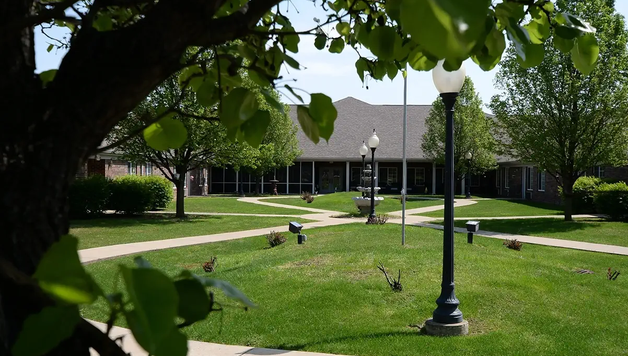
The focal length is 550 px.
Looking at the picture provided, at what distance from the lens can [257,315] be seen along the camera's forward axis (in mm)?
7454

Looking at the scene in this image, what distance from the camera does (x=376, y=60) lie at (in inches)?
103

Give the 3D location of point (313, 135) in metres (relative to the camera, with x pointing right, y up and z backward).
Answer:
(0.00, 0.11, -1.41)

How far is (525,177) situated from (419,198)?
25.0ft

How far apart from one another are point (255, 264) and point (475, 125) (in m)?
33.6

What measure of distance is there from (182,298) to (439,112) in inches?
1665

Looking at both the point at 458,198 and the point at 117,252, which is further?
the point at 458,198

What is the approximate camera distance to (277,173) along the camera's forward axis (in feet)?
155

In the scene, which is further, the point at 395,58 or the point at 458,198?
the point at 458,198

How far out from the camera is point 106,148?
155 cm

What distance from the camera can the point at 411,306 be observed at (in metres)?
7.91

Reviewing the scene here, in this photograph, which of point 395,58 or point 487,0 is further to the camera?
point 395,58

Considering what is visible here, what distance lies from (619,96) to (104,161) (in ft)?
77.9

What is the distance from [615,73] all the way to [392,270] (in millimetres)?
16205

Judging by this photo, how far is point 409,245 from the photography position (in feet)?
42.5

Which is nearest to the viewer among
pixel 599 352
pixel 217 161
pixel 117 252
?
pixel 599 352

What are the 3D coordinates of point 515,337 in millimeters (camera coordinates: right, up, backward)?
(2427, -1930, -6582)

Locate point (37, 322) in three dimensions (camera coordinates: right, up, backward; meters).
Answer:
(-0.39, -0.20, -0.77)

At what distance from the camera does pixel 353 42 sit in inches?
121

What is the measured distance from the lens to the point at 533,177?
36968 mm

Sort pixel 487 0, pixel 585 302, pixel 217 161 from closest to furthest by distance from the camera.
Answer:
pixel 487 0, pixel 585 302, pixel 217 161

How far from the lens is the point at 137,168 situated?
3288cm

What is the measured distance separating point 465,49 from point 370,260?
1009 centimetres
